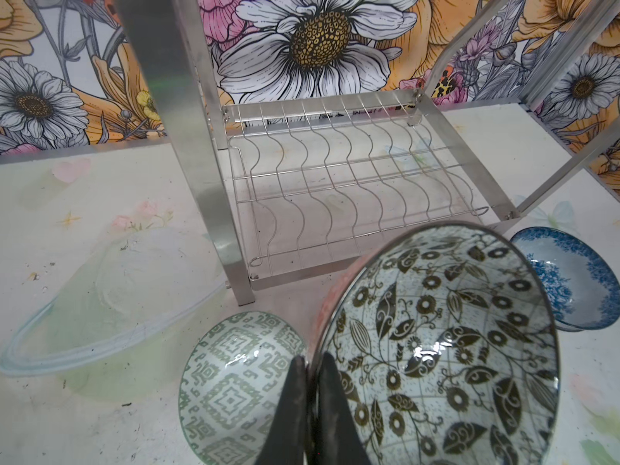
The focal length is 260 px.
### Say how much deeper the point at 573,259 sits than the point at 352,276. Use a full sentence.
From the camera, the point at 573,259 is more distant than the point at 352,276 by 9.2 inches.

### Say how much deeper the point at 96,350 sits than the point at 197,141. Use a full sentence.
From the camera, the point at 96,350 is more distant than the point at 197,141 by 6.3 inches.

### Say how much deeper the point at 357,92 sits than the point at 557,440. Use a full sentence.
From the camera, the point at 357,92 is more distant than the point at 557,440 by 9.2 inches.

